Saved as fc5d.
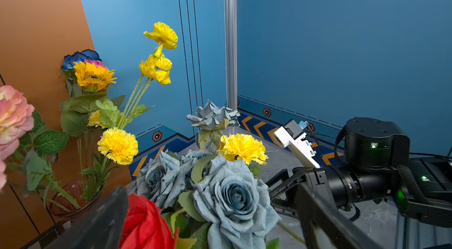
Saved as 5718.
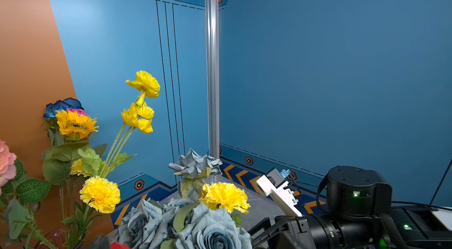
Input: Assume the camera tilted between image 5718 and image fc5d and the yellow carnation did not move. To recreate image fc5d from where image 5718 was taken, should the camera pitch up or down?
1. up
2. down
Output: 2. down
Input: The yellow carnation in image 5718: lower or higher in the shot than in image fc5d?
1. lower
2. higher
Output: 1. lower
